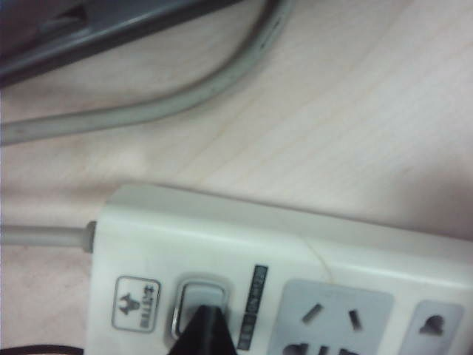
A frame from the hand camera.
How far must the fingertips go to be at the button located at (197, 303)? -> 0.005 meters
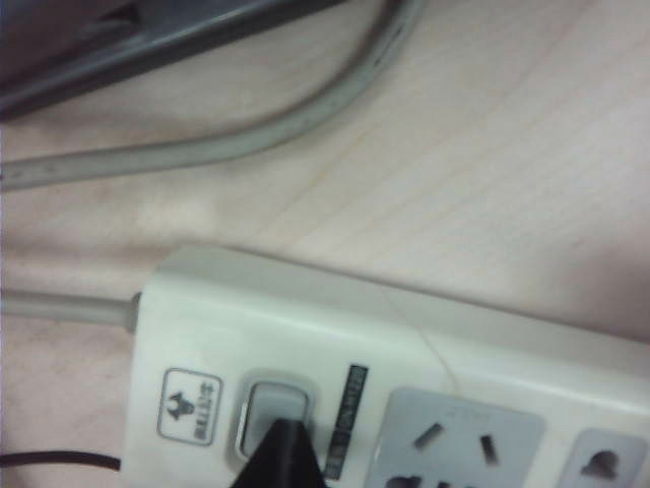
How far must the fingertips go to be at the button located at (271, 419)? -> 0.004 meters
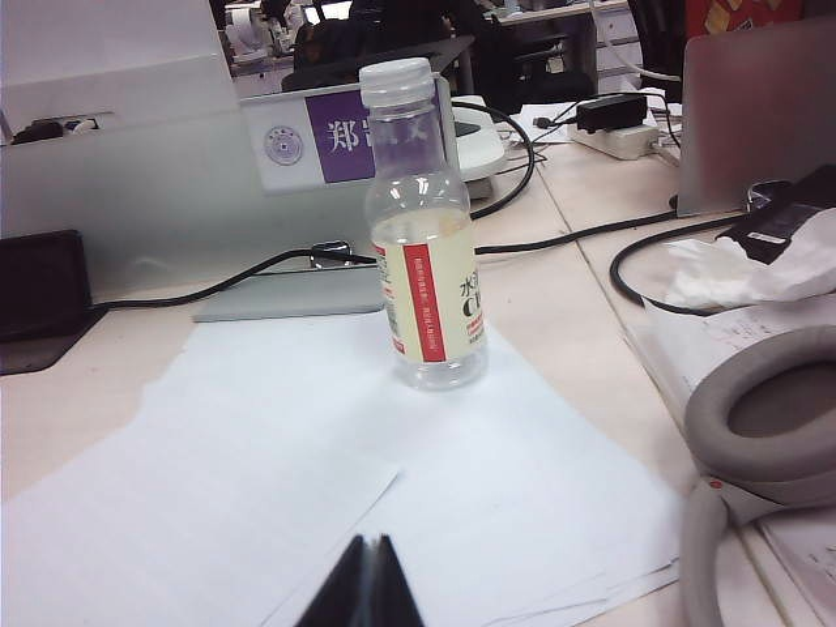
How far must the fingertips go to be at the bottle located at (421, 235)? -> 0.262 meters
